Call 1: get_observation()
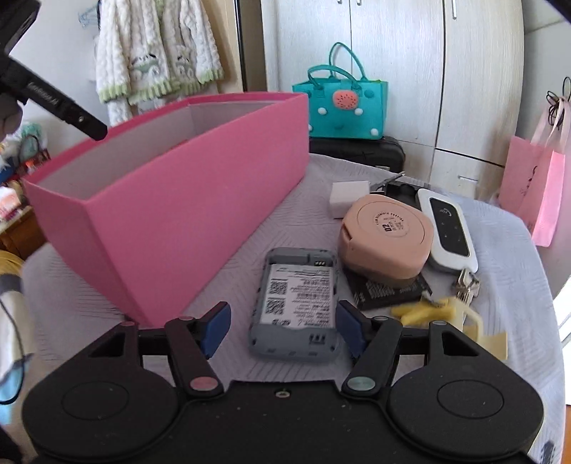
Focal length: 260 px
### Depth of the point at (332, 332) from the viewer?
16.0 centimeters

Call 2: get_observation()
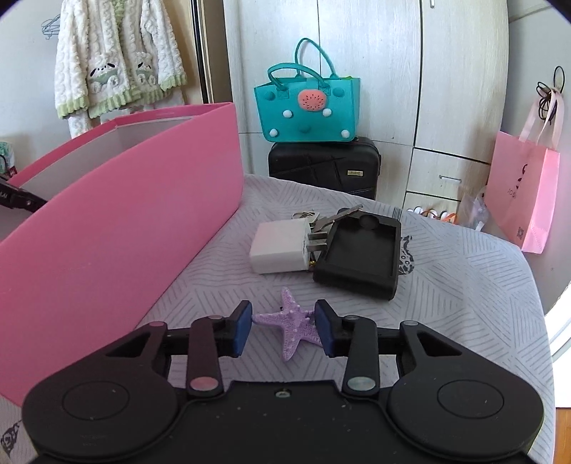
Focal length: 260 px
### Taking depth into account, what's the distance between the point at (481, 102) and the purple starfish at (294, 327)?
105.9 centimeters

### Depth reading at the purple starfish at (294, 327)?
16.1 centimeters

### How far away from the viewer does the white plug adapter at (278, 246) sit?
20.0 centimeters

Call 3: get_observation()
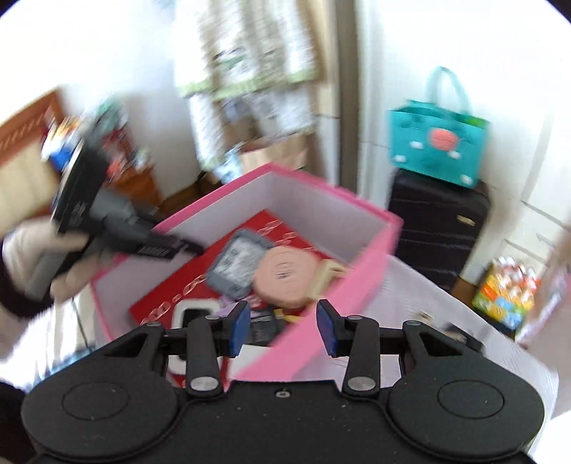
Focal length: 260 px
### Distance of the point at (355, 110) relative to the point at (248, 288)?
95.1 centimeters

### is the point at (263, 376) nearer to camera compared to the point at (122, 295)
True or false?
true

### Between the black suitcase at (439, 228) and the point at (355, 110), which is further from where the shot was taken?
the point at (355, 110)

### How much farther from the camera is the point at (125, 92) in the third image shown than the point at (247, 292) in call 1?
89.0 centimeters

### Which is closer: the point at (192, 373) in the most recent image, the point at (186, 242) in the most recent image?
the point at (192, 373) in the most recent image

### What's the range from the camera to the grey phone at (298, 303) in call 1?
18.7 centimeters

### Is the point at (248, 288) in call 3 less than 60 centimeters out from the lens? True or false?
true

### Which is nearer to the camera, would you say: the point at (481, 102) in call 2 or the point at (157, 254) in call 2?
the point at (157, 254) in call 2

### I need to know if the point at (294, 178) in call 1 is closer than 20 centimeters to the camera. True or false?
false

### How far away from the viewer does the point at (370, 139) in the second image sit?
91.7 centimeters

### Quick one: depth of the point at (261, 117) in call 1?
21.3 centimeters

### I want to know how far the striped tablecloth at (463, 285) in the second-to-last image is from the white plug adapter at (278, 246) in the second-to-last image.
16.0 centimeters

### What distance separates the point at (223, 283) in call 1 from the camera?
21.0 centimeters

